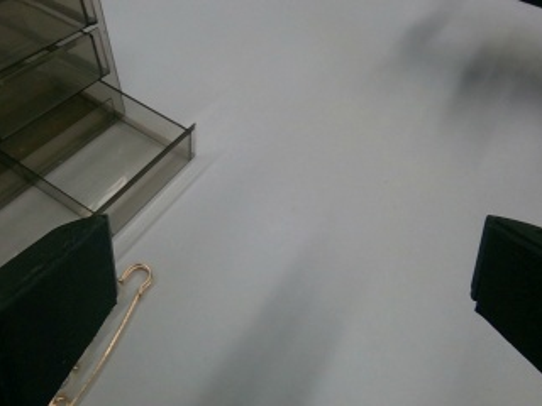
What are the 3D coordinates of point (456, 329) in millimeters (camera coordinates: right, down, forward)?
(103, 70, 205)

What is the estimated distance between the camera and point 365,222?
0.784 feet

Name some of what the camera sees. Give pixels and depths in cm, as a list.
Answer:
- gold pin (112, 345): 17.6 cm

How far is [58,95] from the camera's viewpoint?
0.204 metres

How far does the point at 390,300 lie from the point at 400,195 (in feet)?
0.261

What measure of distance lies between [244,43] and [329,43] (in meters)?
0.083

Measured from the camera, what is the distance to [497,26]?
42.2 cm

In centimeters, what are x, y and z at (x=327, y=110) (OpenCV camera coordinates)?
(4.5, -7.4, 29.8)

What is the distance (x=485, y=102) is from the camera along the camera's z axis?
33.6 cm

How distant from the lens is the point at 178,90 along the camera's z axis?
0.288m

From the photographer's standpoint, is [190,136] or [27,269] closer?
[27,269]

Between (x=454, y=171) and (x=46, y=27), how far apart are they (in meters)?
0.276

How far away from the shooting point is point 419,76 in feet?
1.130

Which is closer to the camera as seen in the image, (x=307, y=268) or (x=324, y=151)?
(x=307, y=268)

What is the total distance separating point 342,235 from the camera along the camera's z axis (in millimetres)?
230

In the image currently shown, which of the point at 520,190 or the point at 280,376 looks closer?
the point at 280,376

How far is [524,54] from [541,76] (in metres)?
0.037

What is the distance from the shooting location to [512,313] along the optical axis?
77 mm
